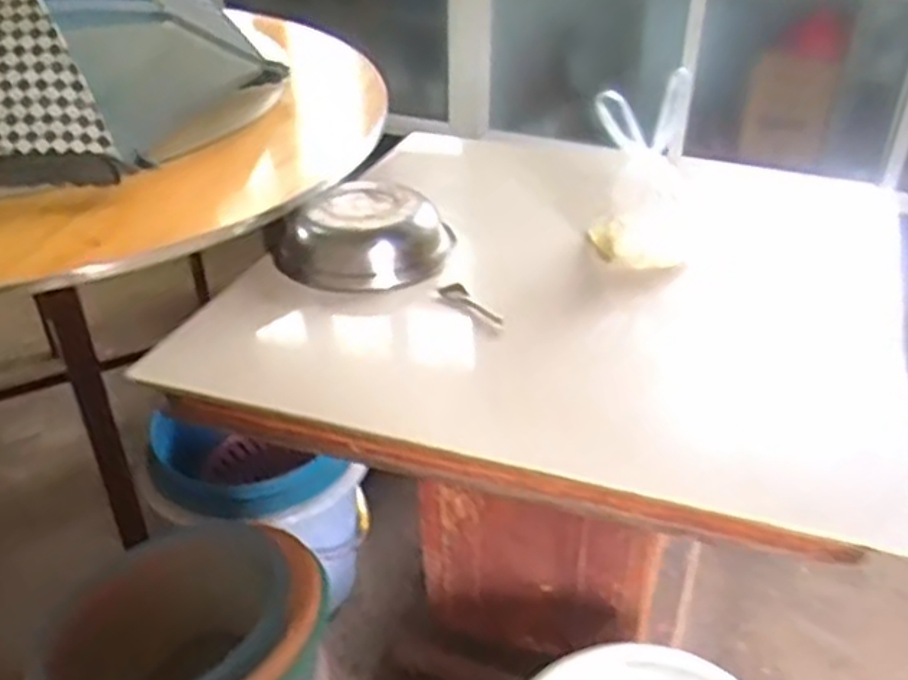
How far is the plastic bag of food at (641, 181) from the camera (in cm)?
114.6
